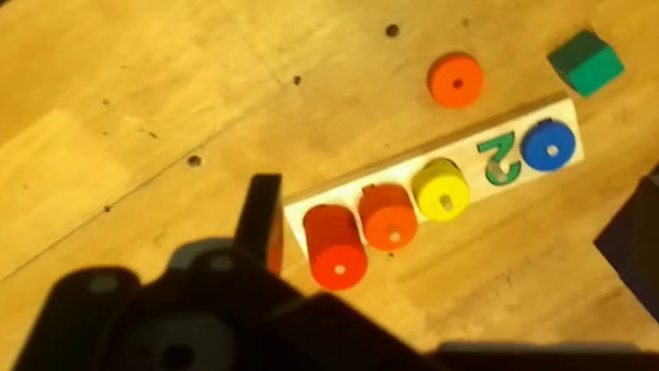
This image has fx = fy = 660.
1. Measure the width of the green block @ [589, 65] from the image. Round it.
0.04 m
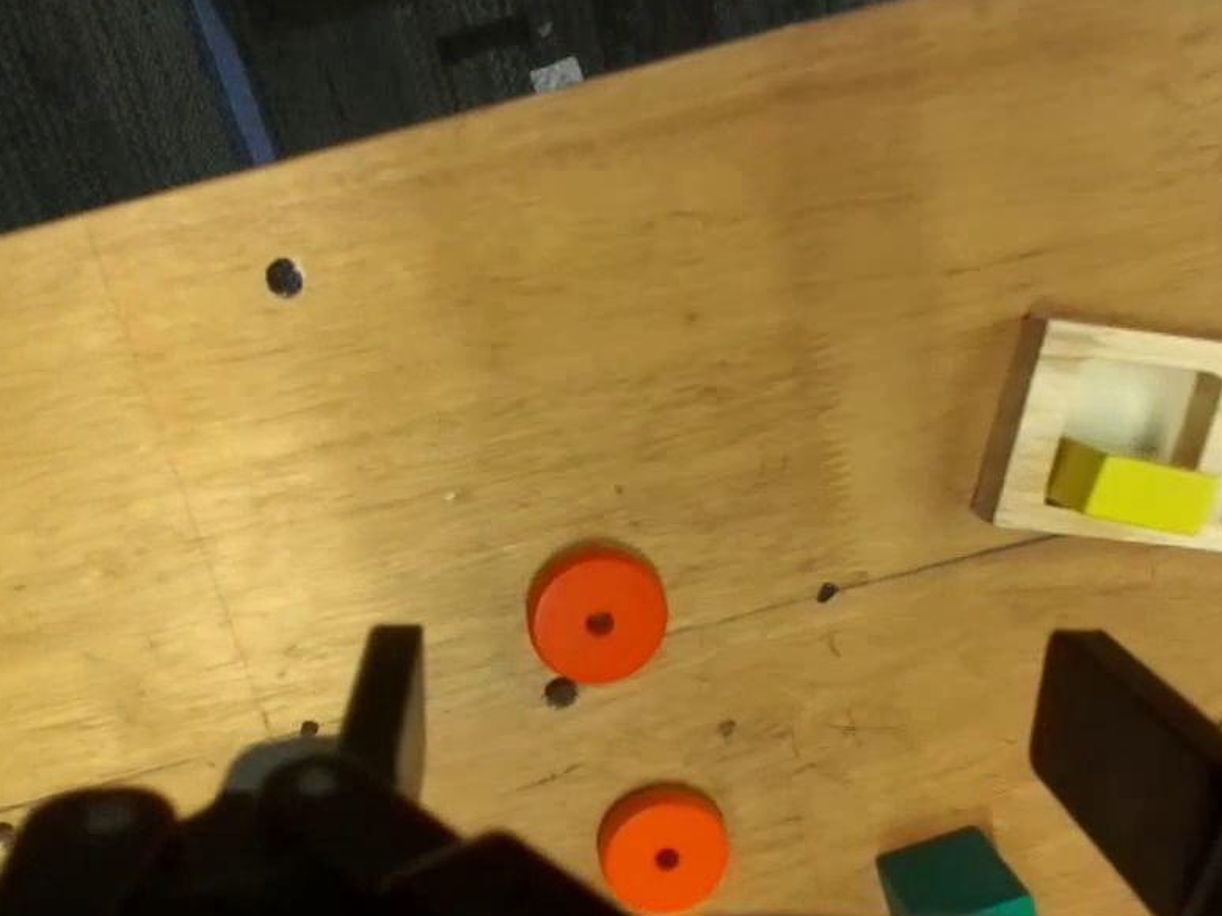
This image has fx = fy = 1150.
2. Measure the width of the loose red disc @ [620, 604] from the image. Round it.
0.04 m
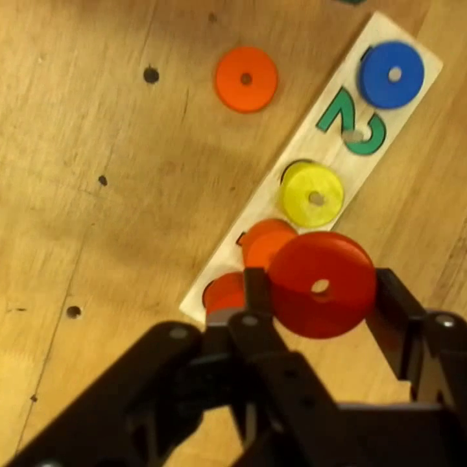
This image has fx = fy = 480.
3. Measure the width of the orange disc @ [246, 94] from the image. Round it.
0.04 m
